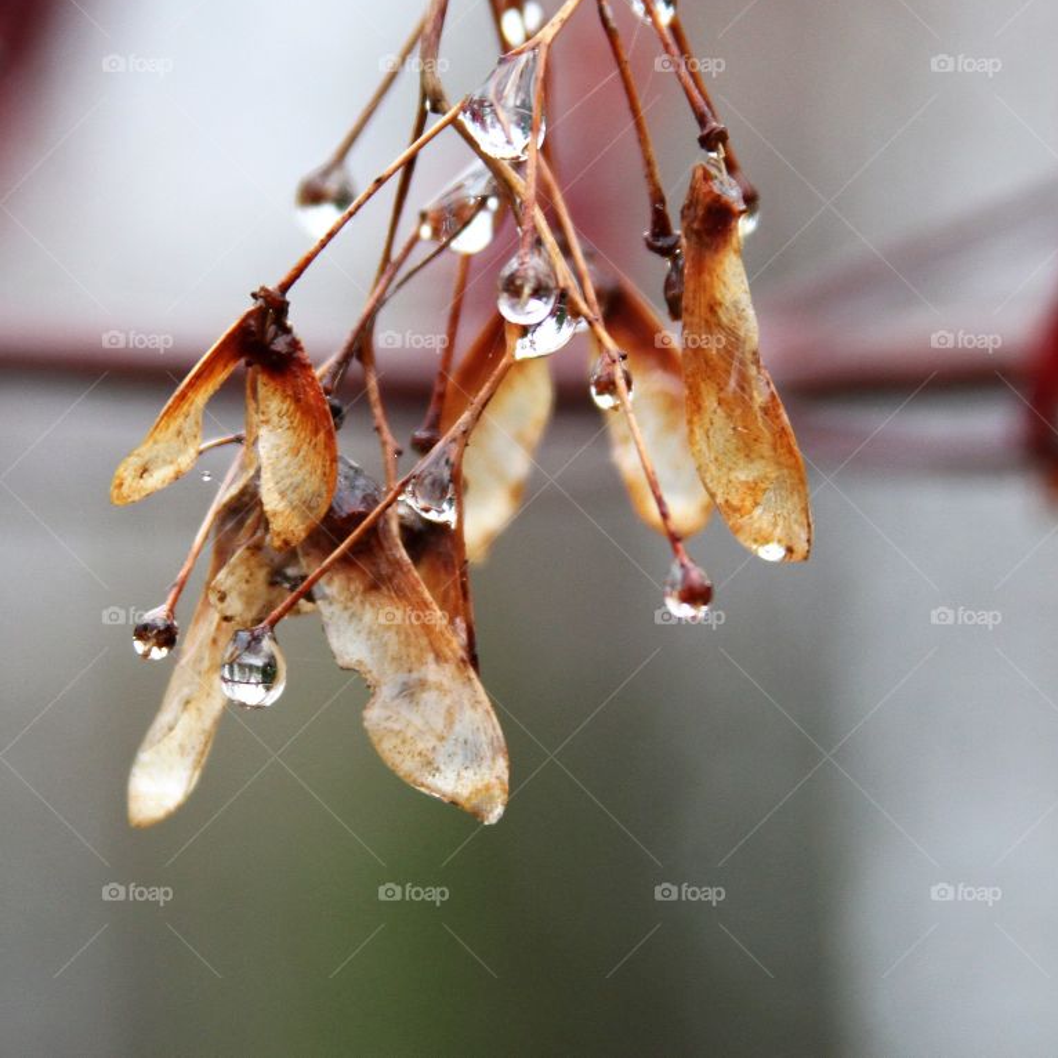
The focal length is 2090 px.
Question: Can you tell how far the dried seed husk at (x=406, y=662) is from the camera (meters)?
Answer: 0.095

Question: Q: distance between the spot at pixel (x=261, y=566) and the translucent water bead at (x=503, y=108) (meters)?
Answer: 0.024

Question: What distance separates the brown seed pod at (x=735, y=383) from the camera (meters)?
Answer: 0.094

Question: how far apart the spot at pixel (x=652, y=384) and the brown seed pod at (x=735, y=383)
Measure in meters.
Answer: 0.017

